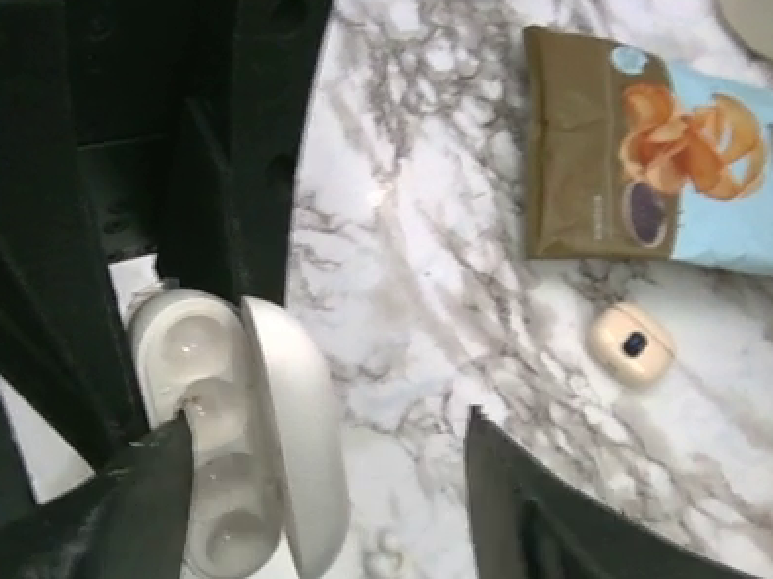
> tool tip to the lid @ (301, 438), distance please
0.8cm
> How far off are the gripper fingertips from the white charging case @ (248, 375)?
(1) 3.8cm (2) 5.6cm (3) 2.6cm (4) 8.3cm
(3)
